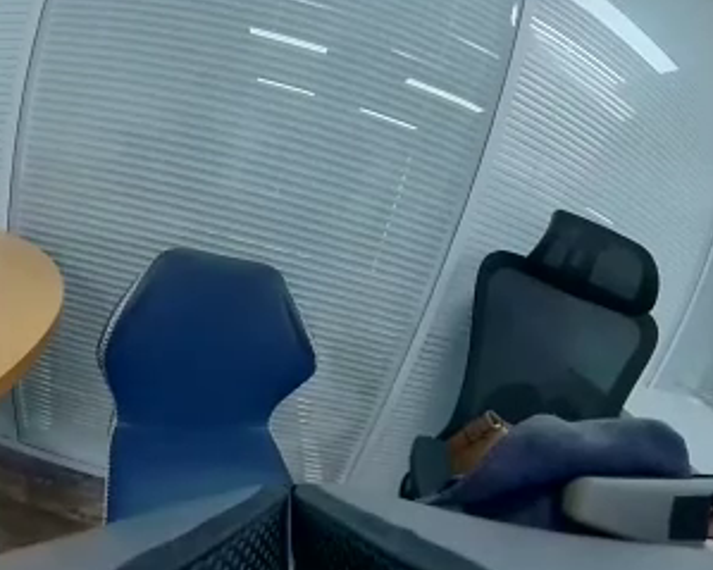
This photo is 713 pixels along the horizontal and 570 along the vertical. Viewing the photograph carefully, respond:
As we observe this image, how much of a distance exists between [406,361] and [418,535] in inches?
34.35

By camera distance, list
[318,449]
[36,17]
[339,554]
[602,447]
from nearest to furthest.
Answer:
[339,554] < [602,447] < [36,17] < [318,449]

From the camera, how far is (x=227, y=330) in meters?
0.678

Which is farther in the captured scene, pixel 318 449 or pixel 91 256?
pixel 318 449

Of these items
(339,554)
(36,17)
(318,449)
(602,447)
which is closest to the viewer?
(339,554)

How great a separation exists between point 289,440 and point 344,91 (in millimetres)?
882

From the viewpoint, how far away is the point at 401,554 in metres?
0.065

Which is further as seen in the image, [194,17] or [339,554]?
[194,17]

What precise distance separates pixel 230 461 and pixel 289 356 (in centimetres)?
25.5

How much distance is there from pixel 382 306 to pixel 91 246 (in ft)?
2.298

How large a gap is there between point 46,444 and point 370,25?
1.420 m

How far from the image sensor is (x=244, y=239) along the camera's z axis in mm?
755

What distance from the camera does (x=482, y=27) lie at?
74.0cm

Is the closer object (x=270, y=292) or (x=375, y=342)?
(x=270, y=292)

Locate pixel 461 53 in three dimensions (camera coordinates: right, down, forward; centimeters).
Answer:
(24.9, -51.5, 74.8)

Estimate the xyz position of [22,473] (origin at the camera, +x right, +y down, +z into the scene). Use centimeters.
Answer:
(-94.5, 54.8, 67.7)

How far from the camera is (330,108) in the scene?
28.44 inches

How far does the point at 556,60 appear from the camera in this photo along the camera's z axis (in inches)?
31.41

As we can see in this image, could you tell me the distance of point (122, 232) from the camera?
68.4 centimetres

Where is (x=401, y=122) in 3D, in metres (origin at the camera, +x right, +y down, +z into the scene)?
(0.105, -0.351, 0.764)

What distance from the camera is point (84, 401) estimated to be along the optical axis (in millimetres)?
765

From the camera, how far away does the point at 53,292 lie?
440 mm

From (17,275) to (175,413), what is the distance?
416mm
